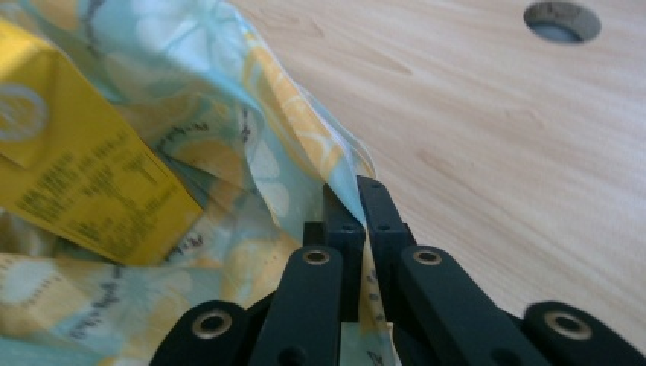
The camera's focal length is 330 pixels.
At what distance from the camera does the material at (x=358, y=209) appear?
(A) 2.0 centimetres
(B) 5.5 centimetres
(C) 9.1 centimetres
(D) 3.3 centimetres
(C)
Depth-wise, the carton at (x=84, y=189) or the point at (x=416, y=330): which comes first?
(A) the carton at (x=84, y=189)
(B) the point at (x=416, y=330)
(B)
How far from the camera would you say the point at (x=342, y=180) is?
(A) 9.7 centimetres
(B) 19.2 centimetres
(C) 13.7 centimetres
(A)
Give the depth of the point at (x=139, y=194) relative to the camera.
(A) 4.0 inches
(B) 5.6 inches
(B)
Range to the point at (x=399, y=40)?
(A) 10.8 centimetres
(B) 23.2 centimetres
(B)
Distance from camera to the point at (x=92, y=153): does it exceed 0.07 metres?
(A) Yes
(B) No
(A)
